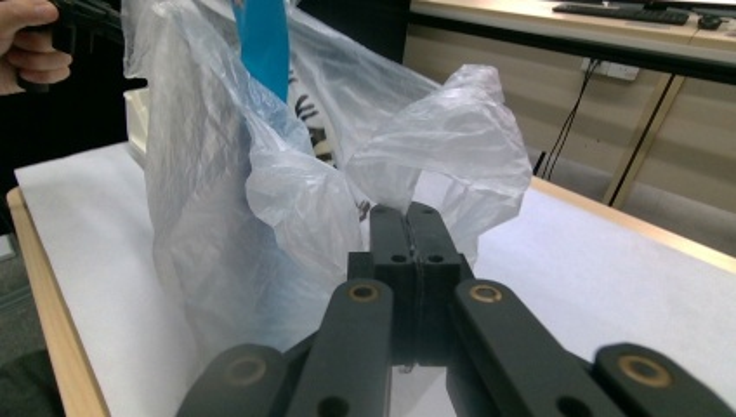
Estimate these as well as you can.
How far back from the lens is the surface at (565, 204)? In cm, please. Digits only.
48.0

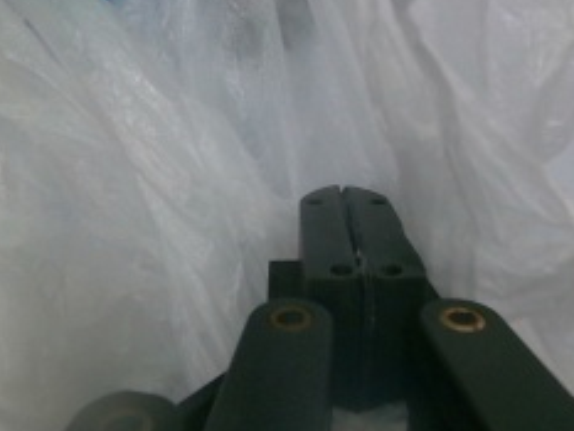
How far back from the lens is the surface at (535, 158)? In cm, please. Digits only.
11.1

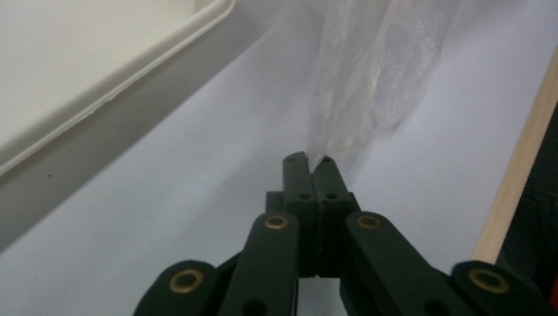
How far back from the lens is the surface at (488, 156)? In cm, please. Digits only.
14.0

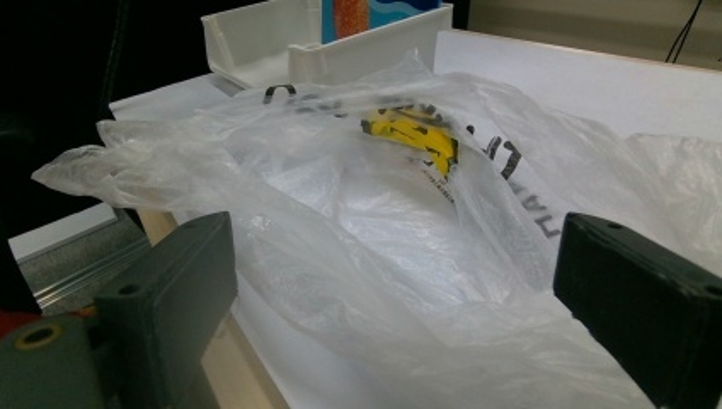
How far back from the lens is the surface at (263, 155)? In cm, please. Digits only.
29.3

